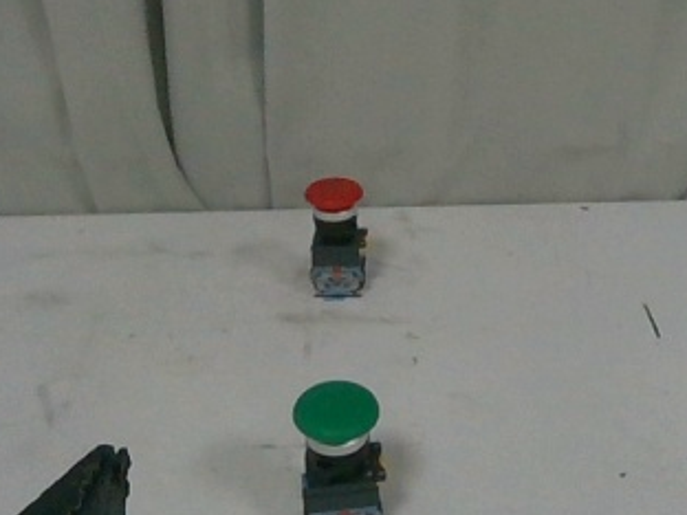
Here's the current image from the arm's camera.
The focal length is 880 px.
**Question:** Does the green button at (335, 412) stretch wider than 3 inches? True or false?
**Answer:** False

